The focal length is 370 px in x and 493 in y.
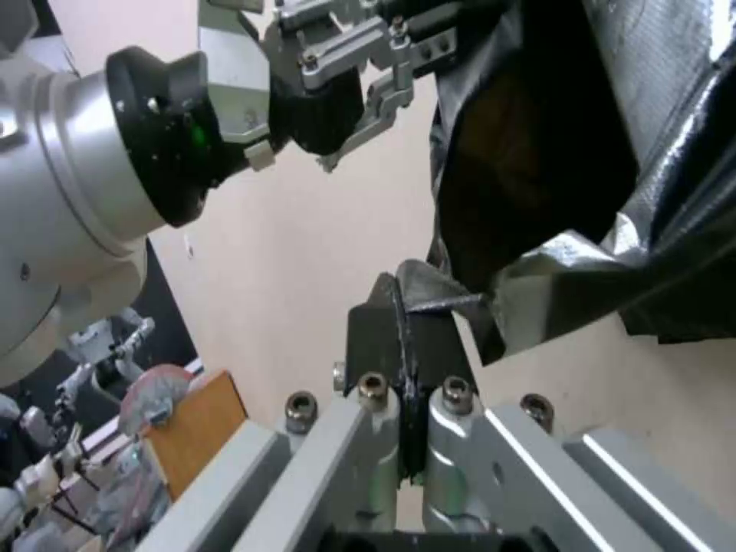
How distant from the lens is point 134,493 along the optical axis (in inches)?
65.57

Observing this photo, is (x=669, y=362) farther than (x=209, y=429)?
No

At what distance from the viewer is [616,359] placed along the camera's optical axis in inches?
14.70

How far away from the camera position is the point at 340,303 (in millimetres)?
679

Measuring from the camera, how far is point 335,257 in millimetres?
639

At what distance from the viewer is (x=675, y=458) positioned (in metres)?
0.364

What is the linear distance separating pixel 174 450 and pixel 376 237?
1.106 meters

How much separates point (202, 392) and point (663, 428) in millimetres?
1326

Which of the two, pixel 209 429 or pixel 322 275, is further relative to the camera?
pixel 209 429

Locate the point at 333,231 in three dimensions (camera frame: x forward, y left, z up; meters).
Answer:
(0.620, 0.061, 0.056)

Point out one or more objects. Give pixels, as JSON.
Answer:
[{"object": "bag", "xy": [537, 175]}]

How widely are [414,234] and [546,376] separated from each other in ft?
0.673

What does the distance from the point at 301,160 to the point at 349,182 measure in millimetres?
115

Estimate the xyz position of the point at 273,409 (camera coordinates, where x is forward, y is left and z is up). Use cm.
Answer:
(114.1, 29.6, -30.6)

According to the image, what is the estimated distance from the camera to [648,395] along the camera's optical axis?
36.4 centimetres

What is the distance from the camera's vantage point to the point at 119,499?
166.4 cm

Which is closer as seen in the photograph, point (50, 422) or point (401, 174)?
point (401, 174)

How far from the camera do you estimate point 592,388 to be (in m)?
0.400
